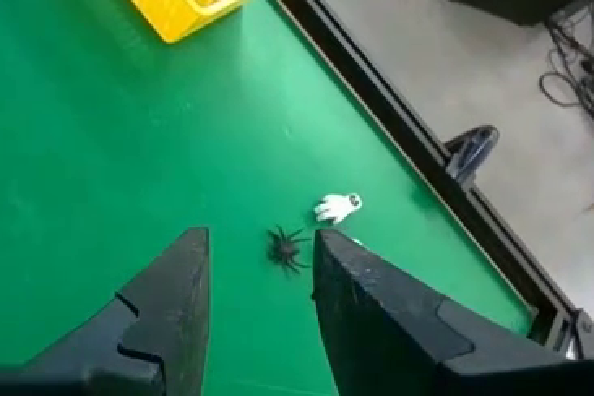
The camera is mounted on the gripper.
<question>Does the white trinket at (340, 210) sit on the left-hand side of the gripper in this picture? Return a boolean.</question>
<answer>False</answer>
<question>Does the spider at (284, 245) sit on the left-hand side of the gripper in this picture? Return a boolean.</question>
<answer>False</answer>
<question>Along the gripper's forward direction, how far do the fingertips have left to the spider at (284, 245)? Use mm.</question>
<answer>About 202 mm along the axis.</answer>
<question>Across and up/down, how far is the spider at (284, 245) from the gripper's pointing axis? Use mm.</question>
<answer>Move the gripper 27 mm right and 108 mm down.</answer>
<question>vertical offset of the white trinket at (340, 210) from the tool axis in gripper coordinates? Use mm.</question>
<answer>You'd move 95 mm down.</answer>
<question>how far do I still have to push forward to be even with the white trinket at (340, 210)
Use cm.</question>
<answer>I'd say 22.8 cm.</answer>
